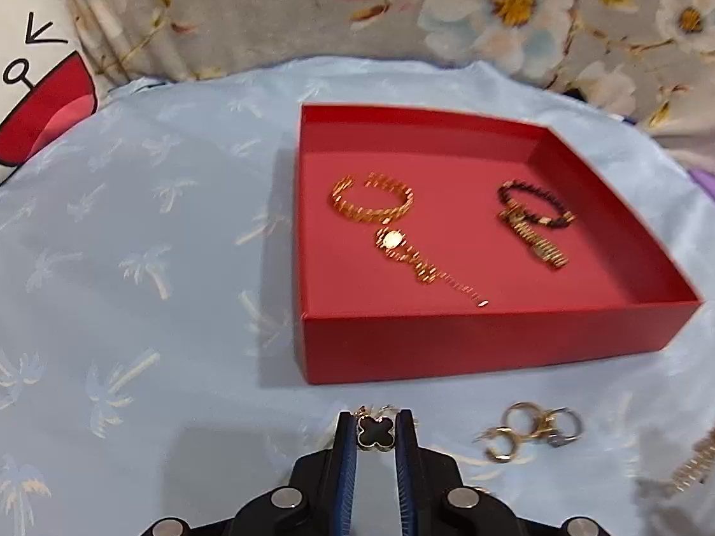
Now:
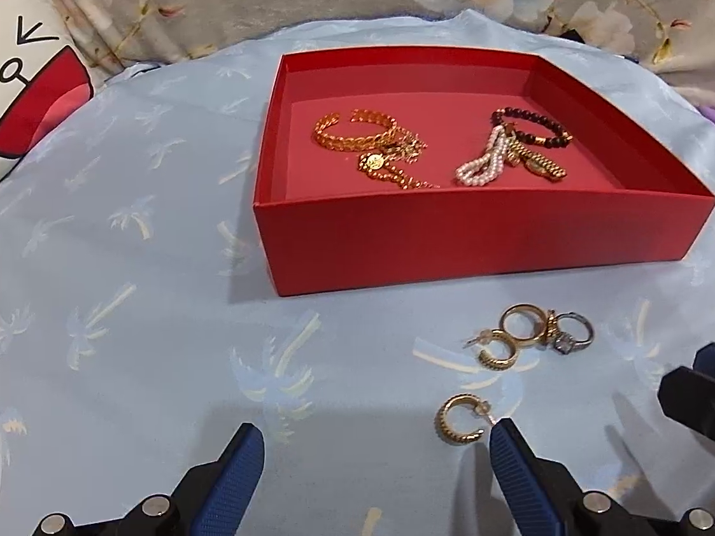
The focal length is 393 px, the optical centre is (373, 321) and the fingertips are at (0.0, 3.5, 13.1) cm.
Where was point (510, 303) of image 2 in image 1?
[513, 400]
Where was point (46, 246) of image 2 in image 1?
[53, 285]
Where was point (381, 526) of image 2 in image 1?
out of view
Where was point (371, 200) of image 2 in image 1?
[408, 320]
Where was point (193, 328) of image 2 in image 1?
[225, 409]
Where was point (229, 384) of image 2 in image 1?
[266, 471]
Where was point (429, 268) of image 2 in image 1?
[446, 368]
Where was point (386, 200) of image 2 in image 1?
[421, 321]
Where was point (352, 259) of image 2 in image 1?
[381, 361]
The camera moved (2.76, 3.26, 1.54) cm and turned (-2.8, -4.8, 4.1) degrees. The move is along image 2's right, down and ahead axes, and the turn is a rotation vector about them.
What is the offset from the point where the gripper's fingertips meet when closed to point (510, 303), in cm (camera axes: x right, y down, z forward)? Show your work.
In image 1: (513, 400)
Lens distortion: small
With the camera's turn undone = (513, 400) rotated by (2.8, 4.8, -4.1) degrees = (555, 371)
Disparity in y = 371 − 303 = 68 px
Pixels from centre = 371 − 321 = 50 px
Depth = (focal length × move down − pixels from centre × move ahead) ÷ disparity = (393 × 3.26 − 50 × 1.54) ÷ 68 = (1281.18 − 77) ÷ 68 = 1204.18 ÷ 68 = 17.7 cm
Right of the camera ≈ 6.4 cm
Down from the camera ≈ -0.9 cm
Offset = (right, down, depth) − fingertips = (6.4, -0.9, 17.7) − (0.0, 3.5, 13.1) = (6.4, -4.4, 4.6) cm
Between the fingers? no
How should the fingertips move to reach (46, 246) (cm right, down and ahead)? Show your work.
In image 1: (53, 285)
Lens distortion: too large to triangulate
Depth ≈ 20.0 cm
Right of the camera ≈ -22.9 cm
Down from the camera ≈ -5.2 cm
Offset = (right, down, depth) − fingertips = (-22.9, -5.2, 20.0) − (0.0, 3.5, 13.1) = (-22.9, -8.7, 6.9) cm
Between the fingers? no
